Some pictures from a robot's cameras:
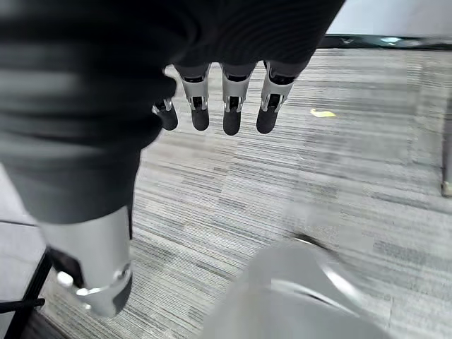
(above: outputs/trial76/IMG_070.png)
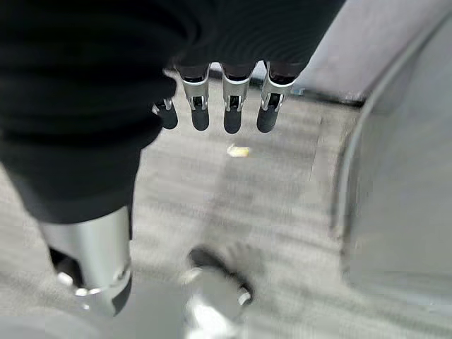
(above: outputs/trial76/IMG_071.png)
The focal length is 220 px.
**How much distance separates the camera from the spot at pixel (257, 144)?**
646 millimeters

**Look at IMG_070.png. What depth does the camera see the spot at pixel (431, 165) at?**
504 millimeters

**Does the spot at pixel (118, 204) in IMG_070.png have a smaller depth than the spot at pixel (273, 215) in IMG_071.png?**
yes

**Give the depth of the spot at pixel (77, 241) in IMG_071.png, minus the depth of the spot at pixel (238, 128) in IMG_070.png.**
-129 millimeters

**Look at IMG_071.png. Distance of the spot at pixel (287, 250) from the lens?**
557 millimeters

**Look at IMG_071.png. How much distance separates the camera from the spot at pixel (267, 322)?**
515 millimeters

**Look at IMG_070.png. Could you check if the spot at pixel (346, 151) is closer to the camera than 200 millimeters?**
no

